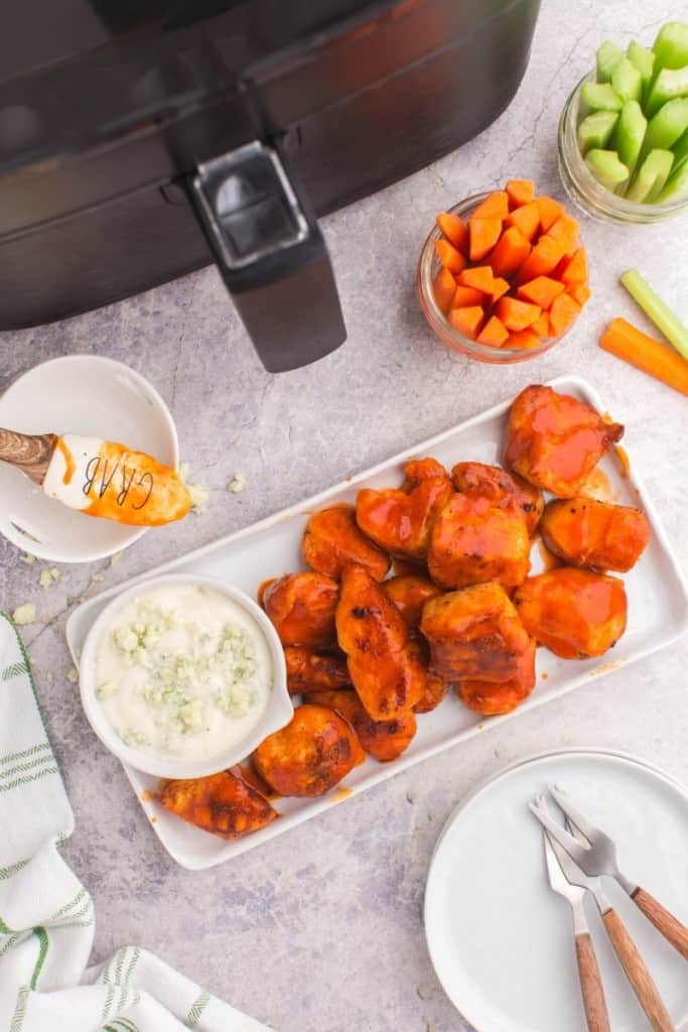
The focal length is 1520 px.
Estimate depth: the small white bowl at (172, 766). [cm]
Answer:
The camera is 72.8 cm from the small white bowl at (172, 766).
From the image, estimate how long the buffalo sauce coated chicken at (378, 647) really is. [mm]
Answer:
It's 74 mm long.
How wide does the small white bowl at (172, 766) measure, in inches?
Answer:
About 4.1 in.
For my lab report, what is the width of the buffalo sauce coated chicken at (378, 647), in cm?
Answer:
Something like 3.2 cm.
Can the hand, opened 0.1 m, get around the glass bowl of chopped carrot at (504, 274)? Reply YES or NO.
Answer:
YES
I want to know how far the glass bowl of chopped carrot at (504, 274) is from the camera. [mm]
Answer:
The glass bowl of chopped carrot at (504, 274) sits about 727 mm away.
